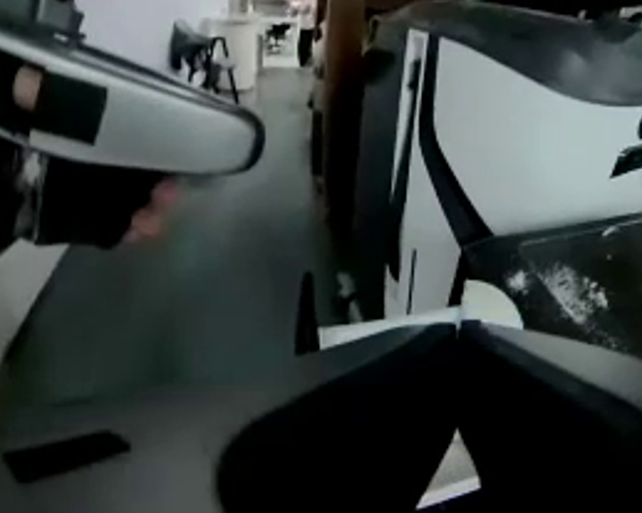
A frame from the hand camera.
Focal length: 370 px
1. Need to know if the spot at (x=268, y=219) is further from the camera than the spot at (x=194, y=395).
yes
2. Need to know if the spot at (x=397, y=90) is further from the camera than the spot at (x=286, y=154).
no
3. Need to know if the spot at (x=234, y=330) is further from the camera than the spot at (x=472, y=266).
yes
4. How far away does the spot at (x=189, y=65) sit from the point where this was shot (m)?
2.89 m
